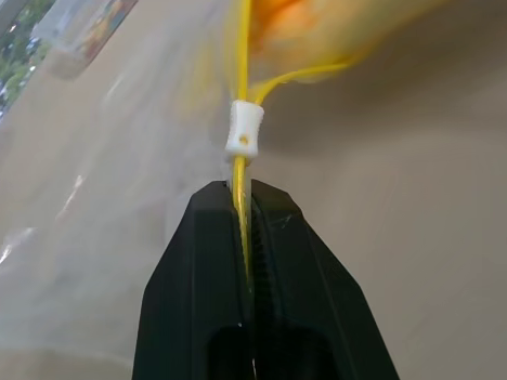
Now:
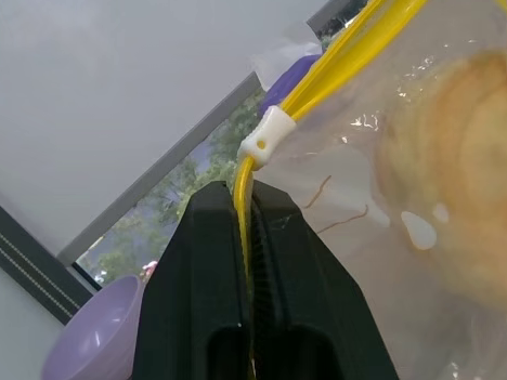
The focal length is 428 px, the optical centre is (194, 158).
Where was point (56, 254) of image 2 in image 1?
out of view
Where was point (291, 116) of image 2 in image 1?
moved
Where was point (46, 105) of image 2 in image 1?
out of view
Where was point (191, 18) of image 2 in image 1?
out of view
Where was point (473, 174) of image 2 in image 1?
out of view
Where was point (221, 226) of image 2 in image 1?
on the gripper
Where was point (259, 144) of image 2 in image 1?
moved
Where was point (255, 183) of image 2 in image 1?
on the gripper
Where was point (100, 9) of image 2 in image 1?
out of view
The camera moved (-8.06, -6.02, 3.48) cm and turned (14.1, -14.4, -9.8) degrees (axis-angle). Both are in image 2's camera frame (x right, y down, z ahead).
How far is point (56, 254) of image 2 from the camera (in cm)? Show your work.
Same point in image 1: out of view, so can't triangulate
Depth: about 67.8 cm
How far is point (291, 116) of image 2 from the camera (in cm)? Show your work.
Same point in image 1: it moved, so can't triangulate
Depth: about 8.5 cm
